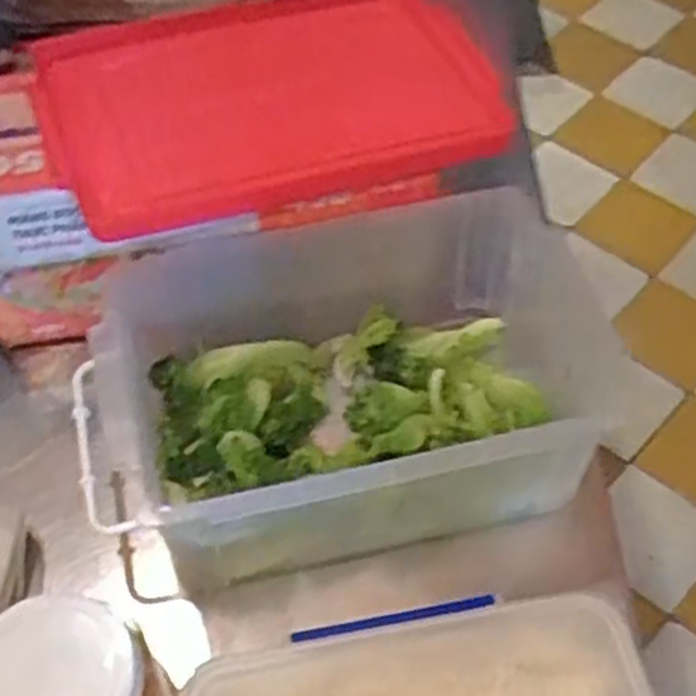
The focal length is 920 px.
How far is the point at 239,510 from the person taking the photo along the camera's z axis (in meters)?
0.525

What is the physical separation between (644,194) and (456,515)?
1.833 metres

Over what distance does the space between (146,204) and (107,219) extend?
28 millimetres

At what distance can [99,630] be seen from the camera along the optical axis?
46.4cm

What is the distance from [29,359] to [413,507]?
362mm

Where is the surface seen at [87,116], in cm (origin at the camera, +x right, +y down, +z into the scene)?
(-18.2, -16.1, 65.3)

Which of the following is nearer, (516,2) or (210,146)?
(210,146)

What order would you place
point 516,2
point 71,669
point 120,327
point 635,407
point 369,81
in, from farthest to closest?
point 516,2 > point 635,407 > point 369,81 > point 120,327 > point 71,669

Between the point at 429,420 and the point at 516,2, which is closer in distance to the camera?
the point at 429,420

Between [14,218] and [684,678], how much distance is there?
1.290 metres

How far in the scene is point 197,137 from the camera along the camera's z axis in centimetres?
65.1

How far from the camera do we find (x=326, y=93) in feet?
2.183

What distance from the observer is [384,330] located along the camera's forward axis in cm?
70.9

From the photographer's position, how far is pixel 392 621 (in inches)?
20.25

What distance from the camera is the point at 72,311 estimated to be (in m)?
0.723

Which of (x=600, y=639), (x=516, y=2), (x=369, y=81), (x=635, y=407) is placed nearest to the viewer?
(x=600, y=639)

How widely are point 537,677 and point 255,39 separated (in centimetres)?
47.3

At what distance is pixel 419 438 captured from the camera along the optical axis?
0.605 meters

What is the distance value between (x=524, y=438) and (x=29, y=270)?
380 millimetres

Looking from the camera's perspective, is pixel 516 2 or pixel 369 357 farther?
pixel 516 2

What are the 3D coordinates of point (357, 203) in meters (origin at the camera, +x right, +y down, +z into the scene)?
(0.006, -0.099, 0.644)

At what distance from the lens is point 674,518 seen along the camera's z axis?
169.1 centimetres

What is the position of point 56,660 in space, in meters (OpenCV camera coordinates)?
(-0.148, 0.158, 0.450)
